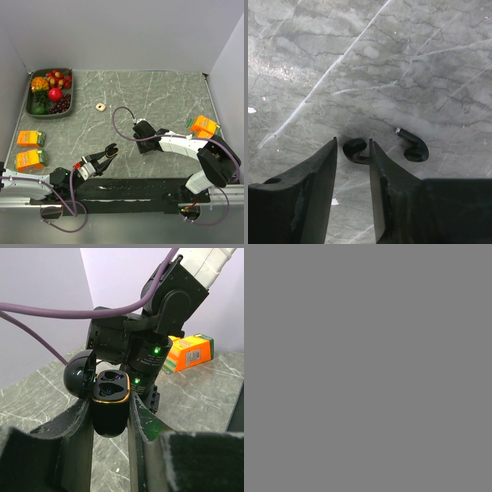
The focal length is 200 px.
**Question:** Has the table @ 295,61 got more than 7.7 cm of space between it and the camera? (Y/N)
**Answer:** Y.

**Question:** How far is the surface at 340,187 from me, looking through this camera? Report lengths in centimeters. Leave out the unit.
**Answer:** 17.5

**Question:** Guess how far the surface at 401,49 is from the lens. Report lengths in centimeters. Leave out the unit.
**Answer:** 13.1

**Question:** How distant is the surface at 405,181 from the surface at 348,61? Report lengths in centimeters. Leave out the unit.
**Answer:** 8.9

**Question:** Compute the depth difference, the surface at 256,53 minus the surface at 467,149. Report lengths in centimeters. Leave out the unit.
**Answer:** -3.4

